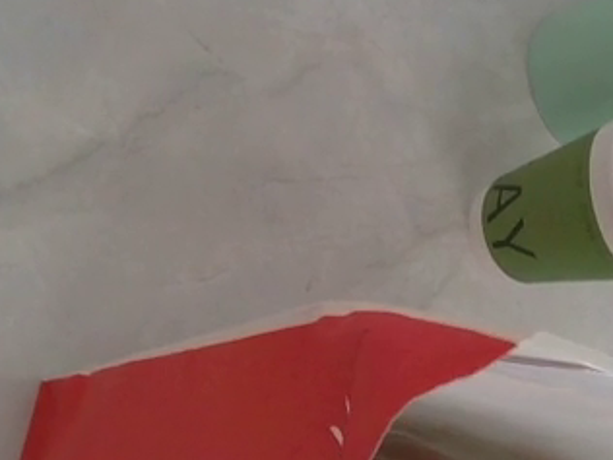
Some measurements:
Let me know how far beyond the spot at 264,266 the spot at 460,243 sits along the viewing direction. about 0.073 m
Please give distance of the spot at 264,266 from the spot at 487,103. about 0.197 m
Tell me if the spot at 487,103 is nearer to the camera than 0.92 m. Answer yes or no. yes
